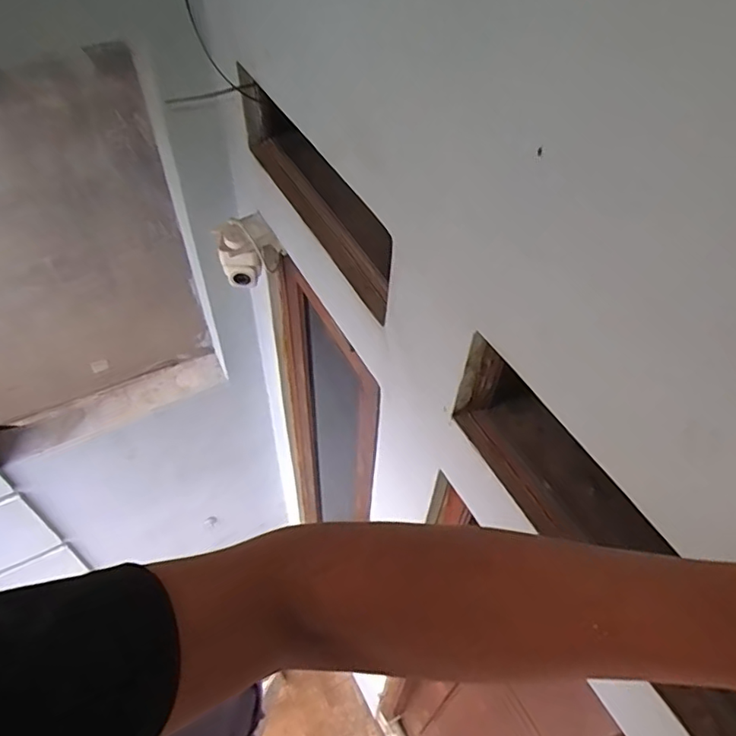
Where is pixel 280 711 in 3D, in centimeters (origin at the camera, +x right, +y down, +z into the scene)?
(-34.9, 137.6, 232.1)

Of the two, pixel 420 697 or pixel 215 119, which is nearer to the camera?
pixel 215 119

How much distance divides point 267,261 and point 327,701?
196.7cm

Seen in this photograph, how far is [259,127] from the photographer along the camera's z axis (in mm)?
995

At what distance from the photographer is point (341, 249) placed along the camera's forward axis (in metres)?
0.84

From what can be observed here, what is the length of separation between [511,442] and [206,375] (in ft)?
3.76

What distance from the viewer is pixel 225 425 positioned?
1.61 m

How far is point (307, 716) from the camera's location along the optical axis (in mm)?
2315

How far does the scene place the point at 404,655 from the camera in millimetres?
269

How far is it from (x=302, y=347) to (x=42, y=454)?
2.546 feet

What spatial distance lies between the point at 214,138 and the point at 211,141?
0.63 inches

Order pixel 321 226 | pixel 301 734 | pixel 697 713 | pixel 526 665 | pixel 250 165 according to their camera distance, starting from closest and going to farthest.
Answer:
pixel 526 665, pixel 697 713, pixel 321 226, pixel 250 165, pixel 301 734

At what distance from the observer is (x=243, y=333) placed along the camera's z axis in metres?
1.53

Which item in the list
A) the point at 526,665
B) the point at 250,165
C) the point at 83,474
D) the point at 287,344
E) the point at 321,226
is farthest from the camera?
the point at 83,474

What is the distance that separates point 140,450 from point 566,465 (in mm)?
1310

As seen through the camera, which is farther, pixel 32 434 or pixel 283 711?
pixel 283 711

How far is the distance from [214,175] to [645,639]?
110.6cm

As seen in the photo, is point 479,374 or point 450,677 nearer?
point 450,677

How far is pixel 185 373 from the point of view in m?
1.58

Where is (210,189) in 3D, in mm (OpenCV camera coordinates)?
(-324, -367, 1191)

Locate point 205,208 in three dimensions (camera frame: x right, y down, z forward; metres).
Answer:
(-0.352, -0.345, 1.255)

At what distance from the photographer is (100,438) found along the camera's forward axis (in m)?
1.56

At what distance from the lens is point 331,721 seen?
2292 mm
